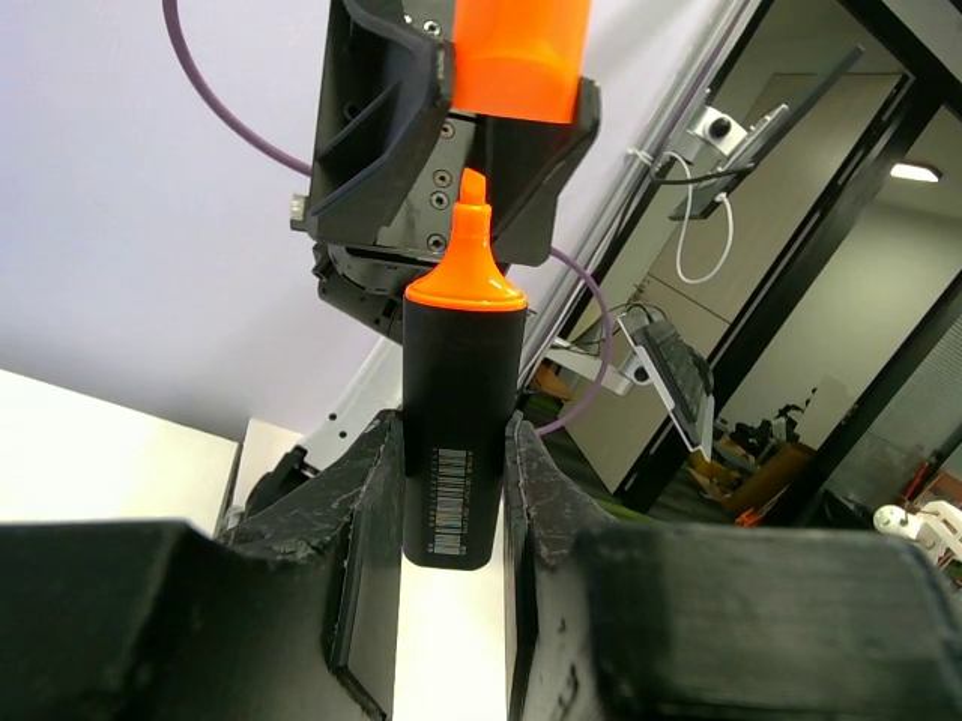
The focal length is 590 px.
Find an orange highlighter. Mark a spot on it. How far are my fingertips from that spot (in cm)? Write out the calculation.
Where the fingertips would meet: at (456, 432), depth ≈ 14.9 cm
Orange highlighter: at (466, 314), depth ≈ 12.6 cm
Ahead = object depth - fingertip depth = 12.6 - 14.9 = -2.3 cm
Right of the fingertips ≈ 0.3 cm
Down from the fingertips ≈ -2.8 cm
Distance = √(ahead² + right² + down²) = √((-2.3)² + 0.3² + (-2.8)²) = 3.6 cm
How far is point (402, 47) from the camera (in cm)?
13.7
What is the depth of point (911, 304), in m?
3.526
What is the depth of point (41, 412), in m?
0.619
